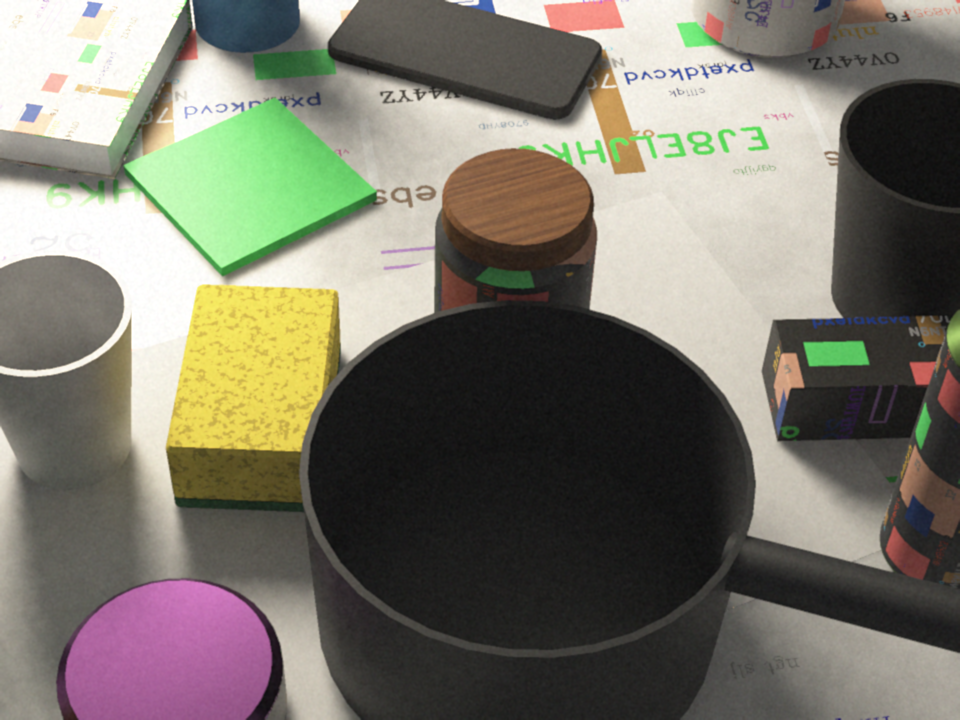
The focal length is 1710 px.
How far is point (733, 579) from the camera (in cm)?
61.4
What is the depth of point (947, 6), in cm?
100.0
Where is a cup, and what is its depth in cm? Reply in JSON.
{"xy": [887, 227], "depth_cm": 75.5}
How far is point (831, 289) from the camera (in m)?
0.835
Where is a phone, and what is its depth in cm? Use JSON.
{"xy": [469, 53], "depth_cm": 94.4}
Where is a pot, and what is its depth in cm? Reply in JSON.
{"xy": [549, 524], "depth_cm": 73.2}
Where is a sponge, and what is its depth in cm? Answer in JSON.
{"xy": [250, 394], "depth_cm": 72.9}
